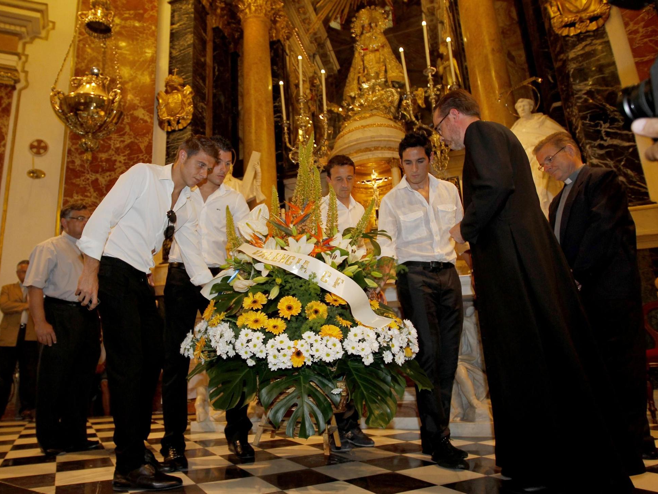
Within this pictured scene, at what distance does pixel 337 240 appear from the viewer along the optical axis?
226 cm

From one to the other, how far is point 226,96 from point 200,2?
166cm

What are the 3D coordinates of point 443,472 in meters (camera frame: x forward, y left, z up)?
(2.10, -0.53, -1.05)

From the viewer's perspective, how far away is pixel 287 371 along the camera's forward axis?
6.58 ft

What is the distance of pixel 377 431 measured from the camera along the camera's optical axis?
3.38m

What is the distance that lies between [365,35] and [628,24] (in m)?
5.21

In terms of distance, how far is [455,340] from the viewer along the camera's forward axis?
8.71 feet

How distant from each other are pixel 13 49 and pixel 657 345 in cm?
967

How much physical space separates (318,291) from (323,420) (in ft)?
1.84

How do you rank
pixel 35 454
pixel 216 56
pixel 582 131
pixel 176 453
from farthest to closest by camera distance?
pixel 216 56
pixel 582 131
pixel 35 454
pixel 176 453

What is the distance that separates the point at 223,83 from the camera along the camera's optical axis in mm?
8799

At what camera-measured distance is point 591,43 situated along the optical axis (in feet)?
17.5

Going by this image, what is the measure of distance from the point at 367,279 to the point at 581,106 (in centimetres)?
435

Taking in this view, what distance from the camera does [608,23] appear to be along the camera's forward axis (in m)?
5.33

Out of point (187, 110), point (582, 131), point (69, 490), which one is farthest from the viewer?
point (187, 110)

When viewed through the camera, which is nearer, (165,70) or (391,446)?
(391,446)

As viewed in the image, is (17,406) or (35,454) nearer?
(35,454)

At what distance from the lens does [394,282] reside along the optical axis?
2958mm

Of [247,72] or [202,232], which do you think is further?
[247,72]

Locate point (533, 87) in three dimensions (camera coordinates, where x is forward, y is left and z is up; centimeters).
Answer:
(509, -231, 180)

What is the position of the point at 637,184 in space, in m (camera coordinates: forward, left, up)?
(4.79, -3.28, 0.66)

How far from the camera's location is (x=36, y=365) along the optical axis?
5325 millimetres

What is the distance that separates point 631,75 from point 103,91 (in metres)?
6.71
